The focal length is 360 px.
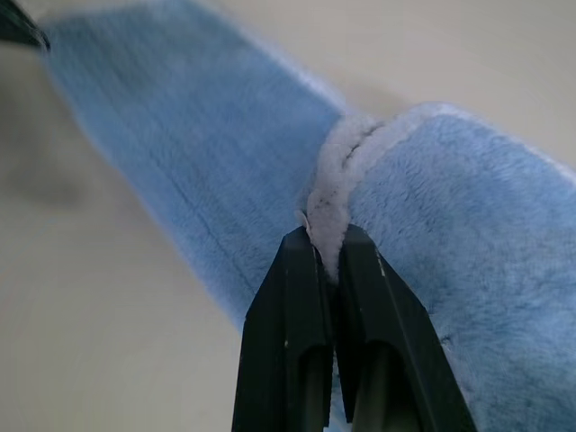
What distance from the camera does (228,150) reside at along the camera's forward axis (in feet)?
0.45

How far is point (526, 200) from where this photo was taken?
10.8 centimetres

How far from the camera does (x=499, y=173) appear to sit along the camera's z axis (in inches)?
4.40

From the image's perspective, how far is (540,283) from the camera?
9.4cm

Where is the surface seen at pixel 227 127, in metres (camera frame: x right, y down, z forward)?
(-0.023, -0.037, 0.146)

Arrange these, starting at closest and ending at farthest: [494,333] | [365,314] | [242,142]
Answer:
[365,314], [494,333], [242,142]

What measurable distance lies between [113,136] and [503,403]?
6.36 inches

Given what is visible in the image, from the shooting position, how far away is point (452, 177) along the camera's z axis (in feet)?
0.35

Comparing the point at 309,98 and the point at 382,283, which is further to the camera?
the point at 309,98

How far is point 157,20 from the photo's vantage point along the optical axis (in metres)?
0.18

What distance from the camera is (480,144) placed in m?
0.12

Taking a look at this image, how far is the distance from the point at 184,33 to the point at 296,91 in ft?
0.24

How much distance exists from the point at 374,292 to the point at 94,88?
16.0 cm

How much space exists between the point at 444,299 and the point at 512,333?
0.02 meters

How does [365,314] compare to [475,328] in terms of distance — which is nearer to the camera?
[365,314]

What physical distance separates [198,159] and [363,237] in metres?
0.08

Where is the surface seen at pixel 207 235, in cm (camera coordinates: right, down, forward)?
(-2.5, 0.6, 11.9)

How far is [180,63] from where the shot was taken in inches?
6.62

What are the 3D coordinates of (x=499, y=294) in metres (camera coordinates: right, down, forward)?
(0.057, 0.021, 0.093)

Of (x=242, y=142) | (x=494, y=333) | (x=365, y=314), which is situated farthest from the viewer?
(x=242, y=142)

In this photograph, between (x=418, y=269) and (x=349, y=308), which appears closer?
(x=349, y=308)

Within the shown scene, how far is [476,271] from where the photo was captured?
0.315 feet

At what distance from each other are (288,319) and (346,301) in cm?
1.3
